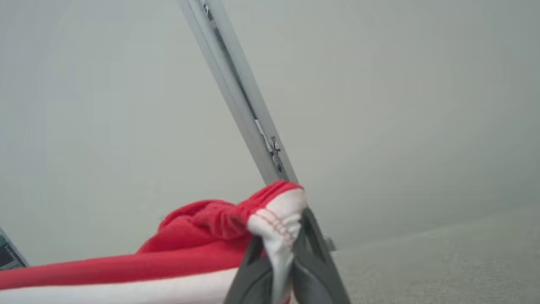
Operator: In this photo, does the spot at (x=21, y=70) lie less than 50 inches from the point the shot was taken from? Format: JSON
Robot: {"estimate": true}
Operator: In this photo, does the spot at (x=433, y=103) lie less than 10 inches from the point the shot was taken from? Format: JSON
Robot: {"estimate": false}
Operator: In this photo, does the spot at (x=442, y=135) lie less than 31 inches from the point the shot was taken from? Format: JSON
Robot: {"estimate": true}
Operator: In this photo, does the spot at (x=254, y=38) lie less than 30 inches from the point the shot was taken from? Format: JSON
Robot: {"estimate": true}
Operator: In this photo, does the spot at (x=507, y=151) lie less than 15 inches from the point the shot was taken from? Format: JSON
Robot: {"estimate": false}
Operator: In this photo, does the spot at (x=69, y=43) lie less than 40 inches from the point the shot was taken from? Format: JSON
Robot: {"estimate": true}
